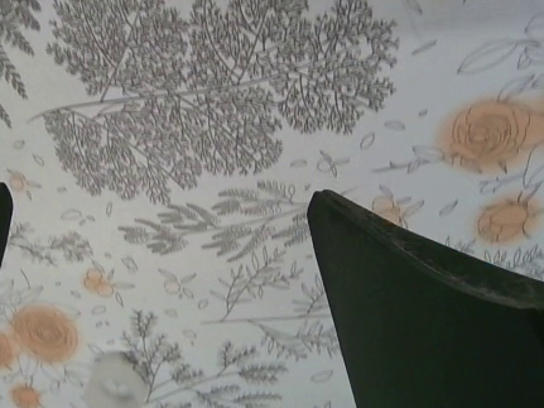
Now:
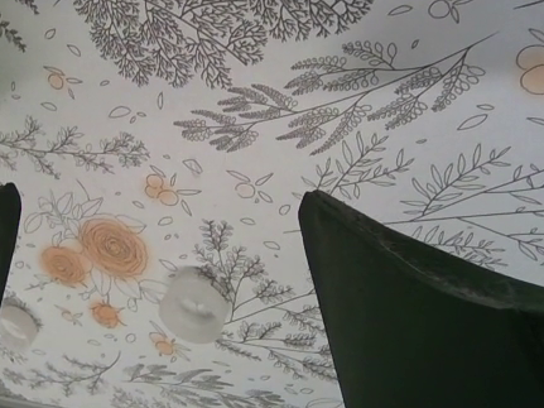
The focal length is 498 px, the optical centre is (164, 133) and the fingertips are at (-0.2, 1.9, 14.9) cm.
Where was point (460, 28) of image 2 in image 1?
[337, 180]
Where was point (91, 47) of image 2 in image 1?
[54, 159]
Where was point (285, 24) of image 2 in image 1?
[217, 162]
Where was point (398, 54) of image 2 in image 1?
[295, 193]
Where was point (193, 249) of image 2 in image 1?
[121, 336]
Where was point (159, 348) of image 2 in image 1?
out of view
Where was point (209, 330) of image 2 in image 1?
out of view
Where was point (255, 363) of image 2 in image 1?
out of view
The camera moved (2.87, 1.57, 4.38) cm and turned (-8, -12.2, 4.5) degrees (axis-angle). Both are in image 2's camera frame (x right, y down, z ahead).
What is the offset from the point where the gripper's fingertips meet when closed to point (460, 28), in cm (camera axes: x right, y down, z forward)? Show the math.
In image 1: (337, 180)
Lens distortion: small
Corrected for the turn = (337, 180) rotated by (8, 12.2, -4.5) degrees = (468, 92)
Disparity in y = 92 − 28 = 64 px
Pixels from centre = 92 − 133 = -41 px
Depth = (focal length × move down − pixels from centre × move ahead) ÷ disparity = (498 × 1.57 − (-41) × 4.38) ÷ 64 = (781.86 − (-179.58)) ÷ 64 = 961.44 ÷ 64 = 15.0 cm
Right of the camera = (x − centre x) × depth ÷ focal length = (460 − 164) × 15.0 ÷ 498 = 8.9 cm
Down from the camera = (y − centre y) × depth ÷ focal length = (28 − 133) × 15.0 ÷ 498 = -3.2 cm
From the fingertips = (right, down, depth) − fingertips = (8.9, -3.2, 15.0) − (-0.2, 1.9, 14.9) = (9.1, -5.1, 0.1) cm
Between the fingers? no
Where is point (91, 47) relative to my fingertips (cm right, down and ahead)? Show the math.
In image 1: (54, 159)
Lens distortion: small
Corrected for the turn = (54, 159) rotated by (8, 12.2, -4.5) degrees = (161, 94)
Disparity in x = 161 − 91 = 70 px
Pixels from centre = 161 − 164 = -3 px
Depth = (focal length × move right − pixels from centre × move ahead) ÷ disparity = (498 × 2.87 − (-3) × 4.38) ÷ 70 = (1429.26 − (-13.14)) ÷ 70 = 1442.4 ÷ 70 = 20.6 cm
Right of the camera = (x − centre x) × depth ÷ focal length = (91 − 164) × 20.6 ÷ 498 = -3.0 cm
Down from the camera = (y − centre y) × depth ÷ focal length = (47 − 133) × 20.6 ÷ 498 = -3.6 cm
From the fingertips = (right, down, depth) − fingertips = (-3.0, -3.6, 20.6) − (-0.2, 1.9, 14.9) = (-2.8, -5.5, 5.7) cm
Between the fingers? no
